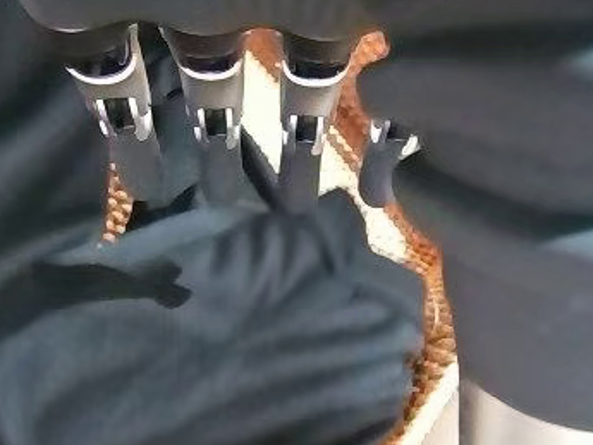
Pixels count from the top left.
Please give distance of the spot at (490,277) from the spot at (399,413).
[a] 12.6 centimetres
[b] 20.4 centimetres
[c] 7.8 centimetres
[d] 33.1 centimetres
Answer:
b
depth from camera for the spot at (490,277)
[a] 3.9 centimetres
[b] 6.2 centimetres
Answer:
b
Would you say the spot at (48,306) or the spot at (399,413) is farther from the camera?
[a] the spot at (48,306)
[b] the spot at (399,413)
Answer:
b
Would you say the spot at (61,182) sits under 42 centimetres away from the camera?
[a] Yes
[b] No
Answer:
a
